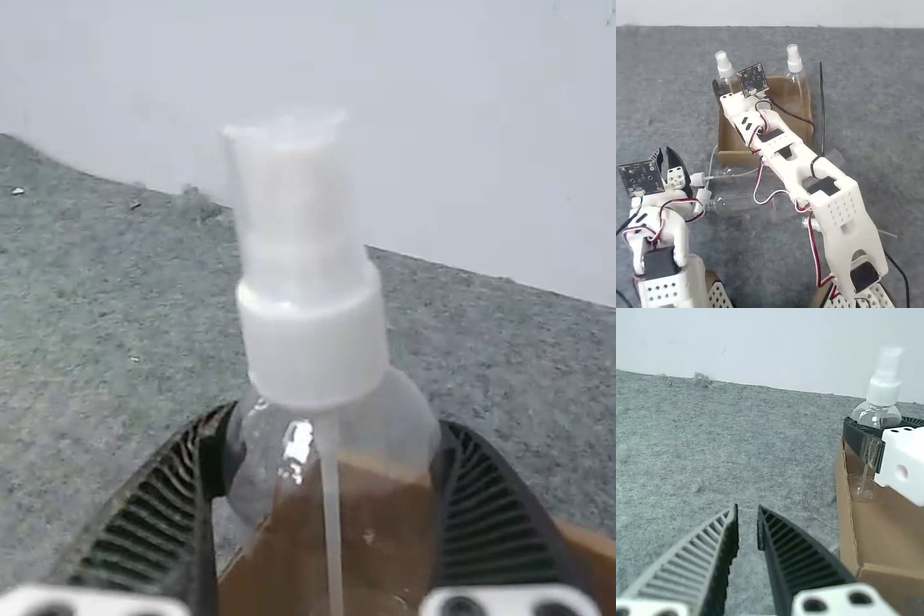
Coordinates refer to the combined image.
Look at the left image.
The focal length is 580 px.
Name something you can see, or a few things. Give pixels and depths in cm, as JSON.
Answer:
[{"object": "capped bottle", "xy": [314, 345], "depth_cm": 8.8}]

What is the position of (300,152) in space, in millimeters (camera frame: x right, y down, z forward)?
(-1, -20, 74)

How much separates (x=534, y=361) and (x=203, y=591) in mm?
206

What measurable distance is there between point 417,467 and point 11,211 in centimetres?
39.3

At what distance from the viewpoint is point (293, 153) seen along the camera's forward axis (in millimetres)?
73

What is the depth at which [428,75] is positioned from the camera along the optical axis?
0.282 m

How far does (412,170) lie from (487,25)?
79 millimetres

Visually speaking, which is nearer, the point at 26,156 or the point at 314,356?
the point at 314,356

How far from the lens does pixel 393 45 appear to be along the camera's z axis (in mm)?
285

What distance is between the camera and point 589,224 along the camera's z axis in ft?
0.888

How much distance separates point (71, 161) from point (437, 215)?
0.320 meters

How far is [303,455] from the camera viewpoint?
10.0 centimetres

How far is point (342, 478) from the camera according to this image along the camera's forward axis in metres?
0.100

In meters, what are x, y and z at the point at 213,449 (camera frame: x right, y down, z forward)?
(-0.018, 0.027, 0.113)

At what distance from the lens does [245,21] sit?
0.326 m

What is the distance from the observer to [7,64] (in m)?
0.468

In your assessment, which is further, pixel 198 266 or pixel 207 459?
pixel 198 266

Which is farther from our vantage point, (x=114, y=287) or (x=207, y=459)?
(x=114, y=287)
